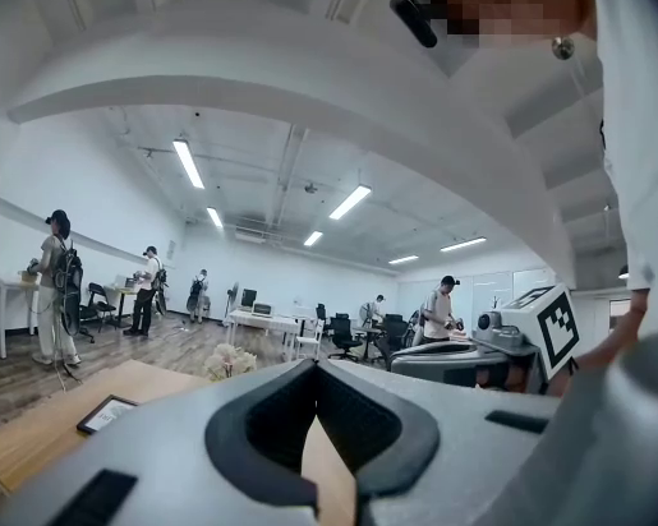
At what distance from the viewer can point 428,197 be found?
3709mm

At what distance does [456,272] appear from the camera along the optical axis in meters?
5.12

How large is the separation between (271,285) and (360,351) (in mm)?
3157

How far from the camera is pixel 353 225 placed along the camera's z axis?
5398 mm

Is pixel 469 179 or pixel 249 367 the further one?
pixel 469 179

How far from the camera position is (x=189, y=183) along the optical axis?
11.487 feet

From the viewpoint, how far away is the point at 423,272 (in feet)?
19.57

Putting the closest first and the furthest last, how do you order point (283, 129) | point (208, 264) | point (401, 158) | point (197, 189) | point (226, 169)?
point (401, 158), point (283, 129), point (226, 169), point (197, 189), point (208, 264)

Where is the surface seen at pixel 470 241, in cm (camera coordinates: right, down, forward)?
(313.1, -47.4, 382.1)

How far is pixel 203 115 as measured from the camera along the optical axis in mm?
1964

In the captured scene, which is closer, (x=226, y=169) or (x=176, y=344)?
(x=176, y=344)

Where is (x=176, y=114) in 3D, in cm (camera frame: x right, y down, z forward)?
(-204.0, -210.1, 182.3)

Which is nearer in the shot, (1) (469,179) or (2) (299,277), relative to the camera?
(1) (469,179)

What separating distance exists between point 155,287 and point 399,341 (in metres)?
4.85

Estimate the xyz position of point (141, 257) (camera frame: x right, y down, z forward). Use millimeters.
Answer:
(-4136, -156, 3184)

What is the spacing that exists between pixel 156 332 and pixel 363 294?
559.4 centimetres

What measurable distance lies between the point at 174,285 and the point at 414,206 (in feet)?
22.53

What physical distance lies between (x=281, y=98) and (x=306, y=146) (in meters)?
2.26

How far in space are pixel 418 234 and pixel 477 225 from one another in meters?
1.62

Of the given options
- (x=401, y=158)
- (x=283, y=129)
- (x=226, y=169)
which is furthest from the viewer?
(x=226, y=169)

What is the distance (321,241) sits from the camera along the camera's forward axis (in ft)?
19.83

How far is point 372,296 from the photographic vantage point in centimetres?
625.6

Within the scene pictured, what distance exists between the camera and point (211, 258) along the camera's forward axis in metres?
5.28
